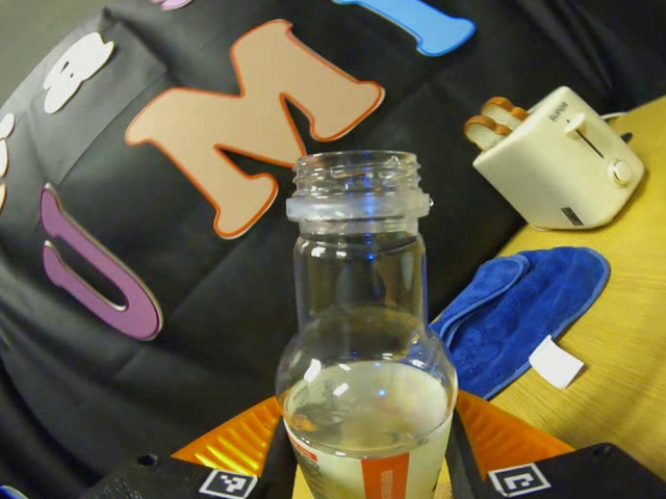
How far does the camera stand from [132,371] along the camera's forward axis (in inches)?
19.99

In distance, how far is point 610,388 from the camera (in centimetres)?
13.2

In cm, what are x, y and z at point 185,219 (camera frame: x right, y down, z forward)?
(-23.3, -5.2, 48.8)

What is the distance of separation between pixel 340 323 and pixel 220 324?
0.455 meters

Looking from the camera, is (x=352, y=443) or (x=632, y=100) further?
(x=632, y=100)

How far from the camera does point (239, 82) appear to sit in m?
0.474

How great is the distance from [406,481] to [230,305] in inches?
17.44

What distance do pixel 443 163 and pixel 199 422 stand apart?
665 mm

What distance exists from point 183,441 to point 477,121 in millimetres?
789

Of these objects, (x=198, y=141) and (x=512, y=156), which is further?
(x=198, y=141)

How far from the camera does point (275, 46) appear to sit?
472 millimetres

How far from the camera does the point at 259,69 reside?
473mm

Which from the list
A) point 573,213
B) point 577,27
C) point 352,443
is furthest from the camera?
point 577,27

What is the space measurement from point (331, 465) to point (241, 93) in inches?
21.82

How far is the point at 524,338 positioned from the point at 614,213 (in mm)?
177

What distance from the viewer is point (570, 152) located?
250 mm

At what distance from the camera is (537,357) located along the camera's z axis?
20.9 cm

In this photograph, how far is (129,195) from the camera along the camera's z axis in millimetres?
490

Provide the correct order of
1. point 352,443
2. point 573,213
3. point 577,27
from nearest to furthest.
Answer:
point 352,443, point 573,213, point 577,27

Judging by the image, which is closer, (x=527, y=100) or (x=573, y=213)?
(x=573, y=213)

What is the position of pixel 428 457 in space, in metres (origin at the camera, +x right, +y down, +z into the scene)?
(0.030, 0.081, 0.089)

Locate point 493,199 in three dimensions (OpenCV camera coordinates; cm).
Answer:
(24.9, -9.0, 47.0)

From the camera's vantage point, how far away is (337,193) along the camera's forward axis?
8.8 centimetres
